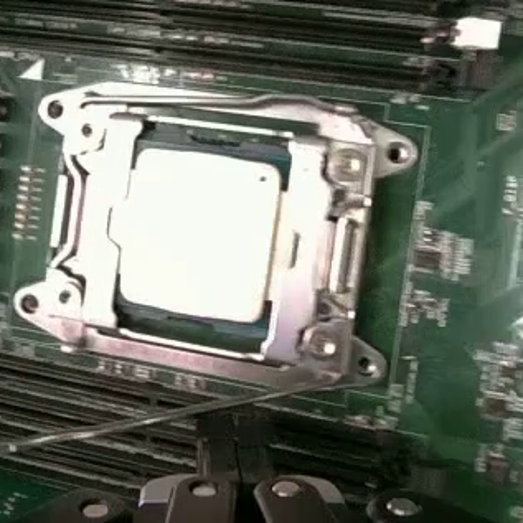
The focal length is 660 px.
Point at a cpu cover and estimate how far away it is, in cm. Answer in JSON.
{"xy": [339, 254], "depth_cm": 16.6}
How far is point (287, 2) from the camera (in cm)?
17.4
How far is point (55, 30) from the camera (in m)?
0.187
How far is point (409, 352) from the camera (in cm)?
16.8
